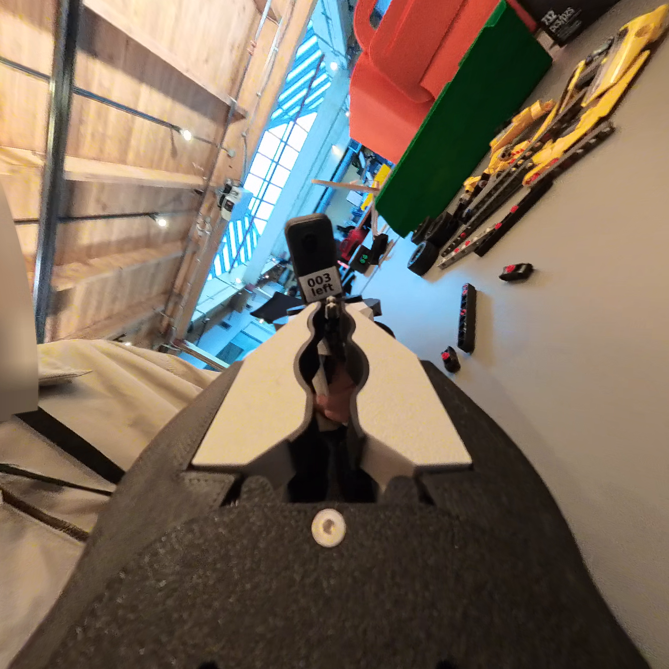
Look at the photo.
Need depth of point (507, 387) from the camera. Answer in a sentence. The estimated depth of point (507, 387) from the camera is 151mm.
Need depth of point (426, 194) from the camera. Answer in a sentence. The estimated depth of point (426, 194) from the camera is 453mm.
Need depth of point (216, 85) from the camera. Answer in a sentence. The estimated depth of point (216, 85) from the camera is 3874mm.
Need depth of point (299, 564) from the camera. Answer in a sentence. The estimated depth of point (299, 564) from the camera is 45mm.
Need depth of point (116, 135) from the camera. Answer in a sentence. The estimated depth of point (116, 135) from the camera is 3028mm.
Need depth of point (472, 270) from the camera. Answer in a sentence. The estimated depth of point (472, 270) from the camera is 262mm.
